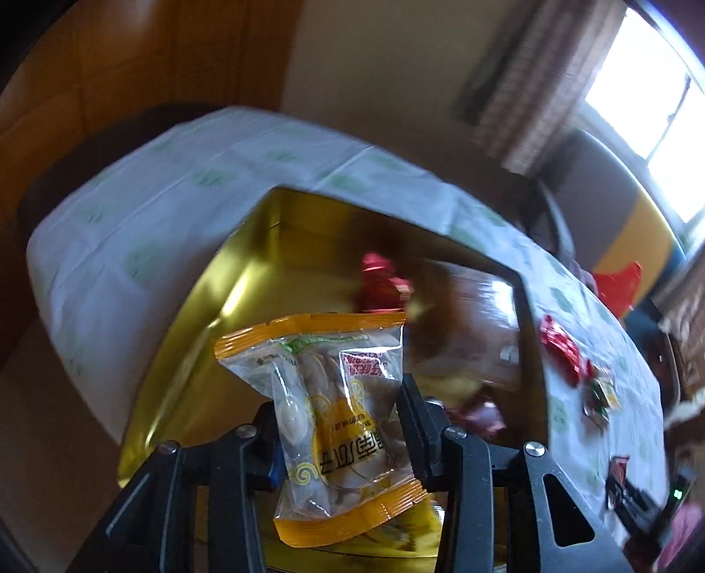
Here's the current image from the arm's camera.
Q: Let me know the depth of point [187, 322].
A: Around 15.6 centimeters.
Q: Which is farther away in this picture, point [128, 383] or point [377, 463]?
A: Point [128, 383].
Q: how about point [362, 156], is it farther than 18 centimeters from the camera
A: Yep.
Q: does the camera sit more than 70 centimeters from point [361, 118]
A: Yep.
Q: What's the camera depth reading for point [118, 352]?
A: Around 16.0 centimeters.
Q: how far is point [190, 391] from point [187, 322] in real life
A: Around 5.3 centimeters.
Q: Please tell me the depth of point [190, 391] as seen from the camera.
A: Around 16.1 centimeters.
